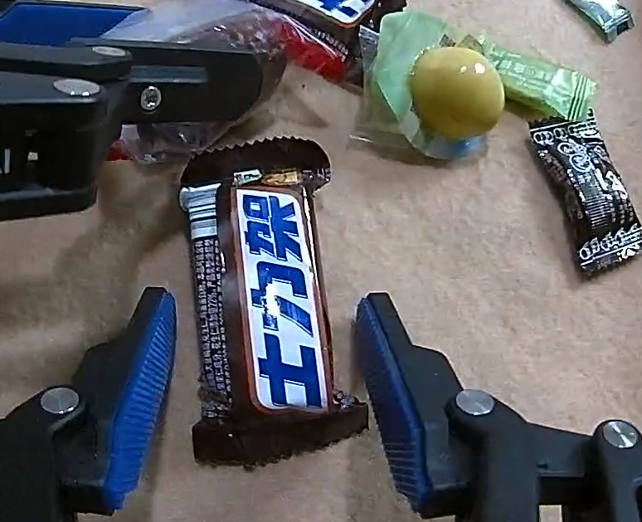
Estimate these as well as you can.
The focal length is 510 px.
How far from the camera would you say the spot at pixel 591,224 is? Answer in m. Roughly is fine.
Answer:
That's 0.14m.
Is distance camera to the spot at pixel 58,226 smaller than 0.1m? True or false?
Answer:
false
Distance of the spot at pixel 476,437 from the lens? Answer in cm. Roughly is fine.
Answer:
Approximately 8cm.
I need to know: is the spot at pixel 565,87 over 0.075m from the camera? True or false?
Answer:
true
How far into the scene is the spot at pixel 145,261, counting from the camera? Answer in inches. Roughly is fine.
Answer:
5in, roughly.
